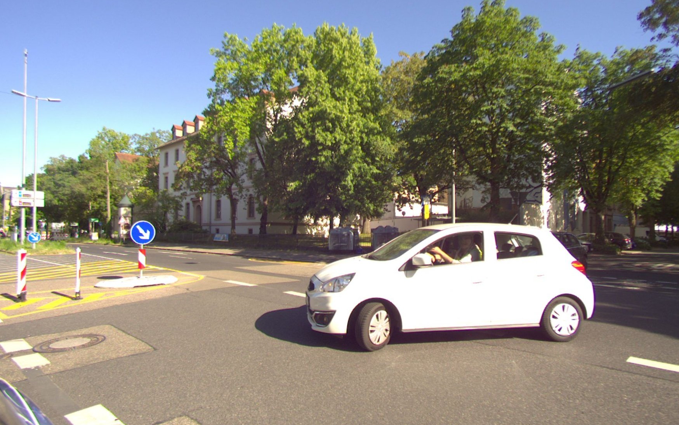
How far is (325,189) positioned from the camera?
2548cm

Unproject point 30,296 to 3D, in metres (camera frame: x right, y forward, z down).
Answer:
(-6.32, 7.84, 1.66)

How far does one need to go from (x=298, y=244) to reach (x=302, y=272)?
15.3m

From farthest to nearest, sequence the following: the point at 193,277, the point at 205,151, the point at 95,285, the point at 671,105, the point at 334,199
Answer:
the point at 205,151 → the point at 334,199 → the point at 671,105 → the point at 193,277 → the point at 95,285

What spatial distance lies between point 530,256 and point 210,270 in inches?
396

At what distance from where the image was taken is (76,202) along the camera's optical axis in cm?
5317

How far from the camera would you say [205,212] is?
157ft

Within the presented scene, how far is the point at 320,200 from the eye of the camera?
83.5 ft

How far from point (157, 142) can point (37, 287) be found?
59288 mm

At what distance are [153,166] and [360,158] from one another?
153 feet

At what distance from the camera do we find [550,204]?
39.8m

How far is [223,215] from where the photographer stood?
4602 centimetres

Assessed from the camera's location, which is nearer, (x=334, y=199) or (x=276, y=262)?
(x=276, y=262)

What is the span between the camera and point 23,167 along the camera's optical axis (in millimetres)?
27635

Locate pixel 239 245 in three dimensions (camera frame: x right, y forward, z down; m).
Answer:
(-8.42, 32.38, 2.71)

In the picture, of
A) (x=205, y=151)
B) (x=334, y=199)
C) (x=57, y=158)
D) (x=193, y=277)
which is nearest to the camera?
(x=193, y=277)

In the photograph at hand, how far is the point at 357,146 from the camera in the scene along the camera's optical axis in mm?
25428

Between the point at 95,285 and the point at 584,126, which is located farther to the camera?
the point at 584,126

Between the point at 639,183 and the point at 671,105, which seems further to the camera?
the point at 639,183

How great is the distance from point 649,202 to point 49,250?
5038cm

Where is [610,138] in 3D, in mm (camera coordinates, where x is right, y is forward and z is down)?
(18874, 27183, -4993)

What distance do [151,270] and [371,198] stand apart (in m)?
18.0

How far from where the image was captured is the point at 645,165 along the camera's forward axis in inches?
1252
